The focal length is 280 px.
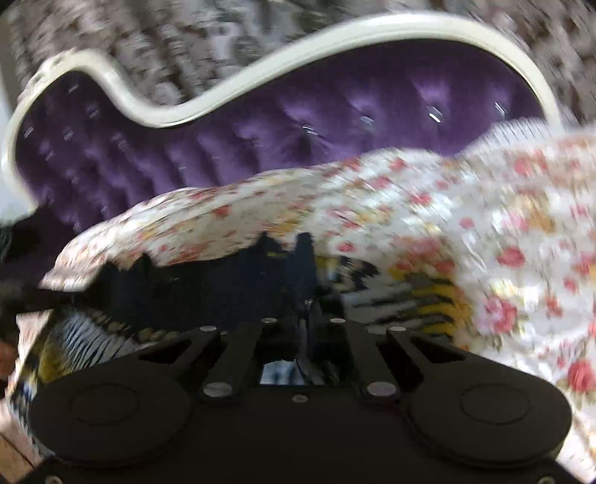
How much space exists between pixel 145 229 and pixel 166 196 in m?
0.124

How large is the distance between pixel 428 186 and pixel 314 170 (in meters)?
0.165

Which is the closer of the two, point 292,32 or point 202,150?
point 292,32

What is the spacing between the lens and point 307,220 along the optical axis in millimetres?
272

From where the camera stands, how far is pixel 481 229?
0.602 ft

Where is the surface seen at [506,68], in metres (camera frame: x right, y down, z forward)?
(0.274, -0.236, 0.237)

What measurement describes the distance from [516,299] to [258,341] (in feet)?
0.494

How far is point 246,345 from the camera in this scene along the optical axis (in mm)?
78

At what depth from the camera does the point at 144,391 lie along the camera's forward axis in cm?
5.0

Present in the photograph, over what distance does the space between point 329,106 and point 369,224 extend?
203 millimetres

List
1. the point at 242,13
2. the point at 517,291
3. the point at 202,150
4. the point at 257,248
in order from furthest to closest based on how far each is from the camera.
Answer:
the point at 202,150 > the point at 242,13 > the point at 257,248 > the point at 517,291

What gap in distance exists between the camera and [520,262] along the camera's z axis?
0.145 meters

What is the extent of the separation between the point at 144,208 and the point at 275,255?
1.330ft

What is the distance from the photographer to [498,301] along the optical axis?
5.28 inches

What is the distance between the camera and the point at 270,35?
0.333 meters

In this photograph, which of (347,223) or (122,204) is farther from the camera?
(122,204)

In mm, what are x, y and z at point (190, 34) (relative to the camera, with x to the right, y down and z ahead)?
(-196, -373, 358)

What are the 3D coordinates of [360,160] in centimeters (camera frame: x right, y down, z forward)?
(7.6, -10.9, 34.1)

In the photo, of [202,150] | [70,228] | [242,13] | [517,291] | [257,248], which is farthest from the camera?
[70,228]

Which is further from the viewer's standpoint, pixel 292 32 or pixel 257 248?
pixel 292 32

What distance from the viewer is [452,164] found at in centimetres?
28.3

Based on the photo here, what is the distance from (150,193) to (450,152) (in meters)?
0.580

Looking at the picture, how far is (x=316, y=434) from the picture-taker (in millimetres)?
44
